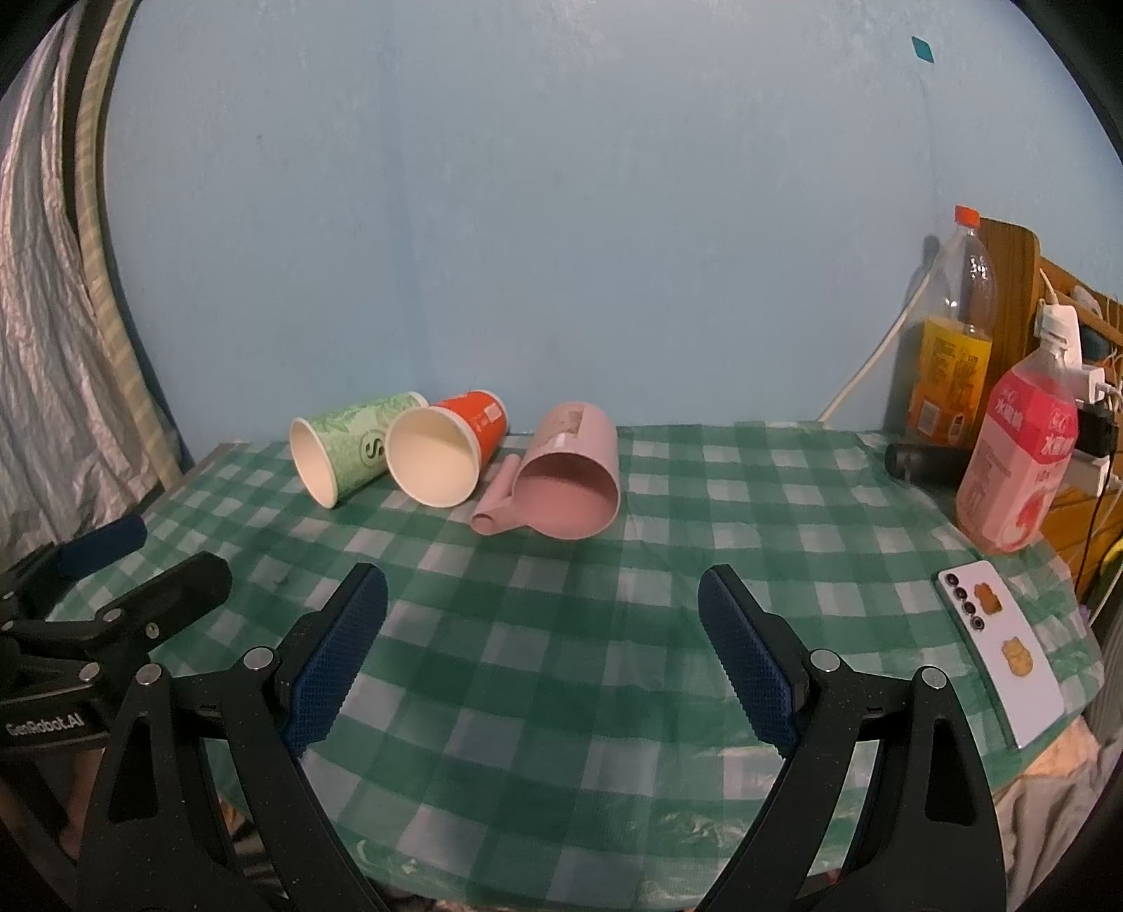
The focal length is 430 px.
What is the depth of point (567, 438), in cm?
29.0
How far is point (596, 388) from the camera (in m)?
0.428
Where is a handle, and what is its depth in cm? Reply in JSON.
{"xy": [496, 496], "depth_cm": 33.3}
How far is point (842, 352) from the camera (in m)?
0.363
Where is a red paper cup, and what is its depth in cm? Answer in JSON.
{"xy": [449, 449], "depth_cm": 38.9}
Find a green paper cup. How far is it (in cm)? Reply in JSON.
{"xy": [344, 452], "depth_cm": 34.1}
